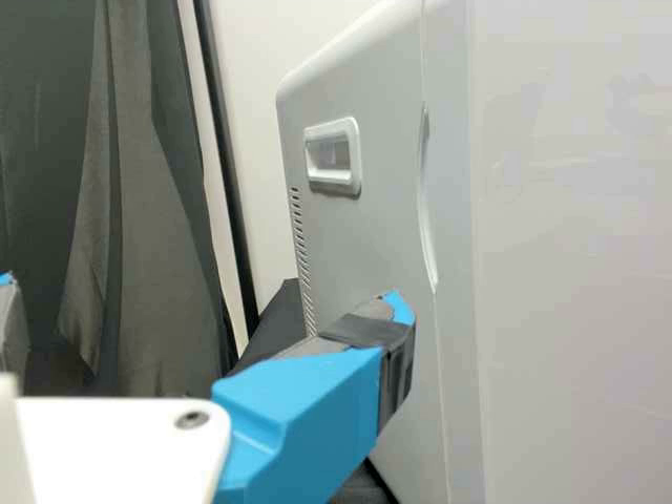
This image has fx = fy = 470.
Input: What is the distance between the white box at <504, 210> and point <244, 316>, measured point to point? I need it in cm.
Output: The distance is about 124.3 centimetres.
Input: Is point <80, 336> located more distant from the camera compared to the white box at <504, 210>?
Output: Yes
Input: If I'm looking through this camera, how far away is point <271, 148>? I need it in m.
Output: About 1.275 metres from the camera.
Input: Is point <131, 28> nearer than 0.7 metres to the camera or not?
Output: No
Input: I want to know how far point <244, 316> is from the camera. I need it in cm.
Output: Maybe 138.7 centimetres.
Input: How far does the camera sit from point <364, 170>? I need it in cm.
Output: Depth: 31.5 centimetres.
